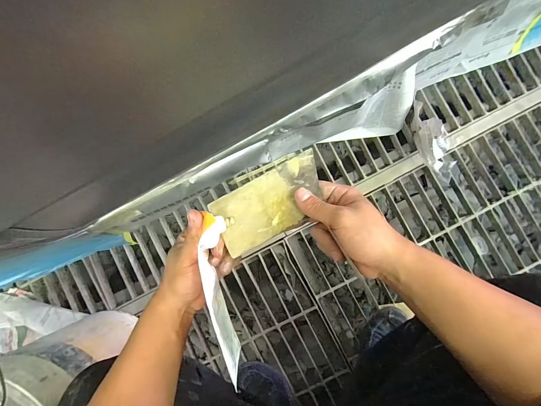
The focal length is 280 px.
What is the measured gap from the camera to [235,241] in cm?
33.0

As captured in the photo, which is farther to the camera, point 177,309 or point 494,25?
point 494,25

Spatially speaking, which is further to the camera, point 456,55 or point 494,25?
point 456,55

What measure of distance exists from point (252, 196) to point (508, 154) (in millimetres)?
756

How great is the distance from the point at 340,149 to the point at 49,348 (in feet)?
2.486

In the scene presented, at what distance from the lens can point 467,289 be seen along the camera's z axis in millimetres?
264

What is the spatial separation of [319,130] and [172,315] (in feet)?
1.326

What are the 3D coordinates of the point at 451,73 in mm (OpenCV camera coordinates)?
(457, -326, 696)

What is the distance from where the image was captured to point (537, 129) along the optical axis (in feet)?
2.312

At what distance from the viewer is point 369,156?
2.422 feet

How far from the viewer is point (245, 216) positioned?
33.3 centimetres

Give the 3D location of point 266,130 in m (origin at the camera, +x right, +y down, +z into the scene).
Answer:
(-0.007, -0.123, 0.469)

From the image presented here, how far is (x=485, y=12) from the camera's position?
0.434 meters

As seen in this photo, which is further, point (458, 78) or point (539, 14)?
point (458, 78)

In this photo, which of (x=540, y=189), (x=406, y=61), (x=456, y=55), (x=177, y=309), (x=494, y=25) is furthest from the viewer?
(x=540, y=189)

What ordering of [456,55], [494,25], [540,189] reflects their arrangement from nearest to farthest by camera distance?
[494,25] → [456,55] → [540,189]

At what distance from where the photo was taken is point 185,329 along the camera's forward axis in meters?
0.348

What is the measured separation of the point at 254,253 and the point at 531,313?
55.3cm

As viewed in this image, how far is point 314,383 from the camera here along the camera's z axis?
0.694m

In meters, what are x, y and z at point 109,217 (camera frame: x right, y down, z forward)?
(-0.288, 0.025, 0.493)

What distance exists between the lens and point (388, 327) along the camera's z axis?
2.131 feet

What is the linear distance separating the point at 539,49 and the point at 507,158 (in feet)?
0.936

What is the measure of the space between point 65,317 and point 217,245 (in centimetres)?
68.9
